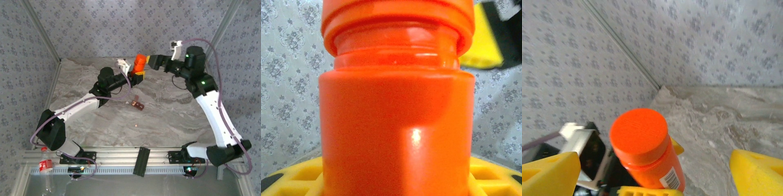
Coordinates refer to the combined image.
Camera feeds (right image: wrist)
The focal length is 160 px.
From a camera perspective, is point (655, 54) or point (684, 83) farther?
point (684, 83)

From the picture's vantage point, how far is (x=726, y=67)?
0.603 metres

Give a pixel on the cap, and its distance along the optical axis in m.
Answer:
(639,130), 0.135 m

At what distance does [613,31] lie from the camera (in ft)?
2.640

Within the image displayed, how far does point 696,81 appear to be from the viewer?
2.566 ft

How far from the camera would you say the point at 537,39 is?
2.046 feet

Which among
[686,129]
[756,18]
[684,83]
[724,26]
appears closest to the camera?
[756,18]

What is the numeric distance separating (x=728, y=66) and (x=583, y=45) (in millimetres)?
632

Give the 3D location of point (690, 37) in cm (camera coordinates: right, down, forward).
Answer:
(13.9, -22.3, 58.6)

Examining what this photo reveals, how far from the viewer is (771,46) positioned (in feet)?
1.486

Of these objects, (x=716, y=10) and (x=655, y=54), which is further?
(x=655, y=54)

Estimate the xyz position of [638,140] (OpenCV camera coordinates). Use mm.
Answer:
(-12, 34, 128)

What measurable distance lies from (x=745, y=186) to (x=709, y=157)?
482mm

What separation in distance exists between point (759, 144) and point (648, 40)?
58.3cm

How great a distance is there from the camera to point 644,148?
0.122 m

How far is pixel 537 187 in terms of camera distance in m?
0.062

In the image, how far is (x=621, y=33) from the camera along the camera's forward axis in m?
0.796

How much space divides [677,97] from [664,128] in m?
0.691
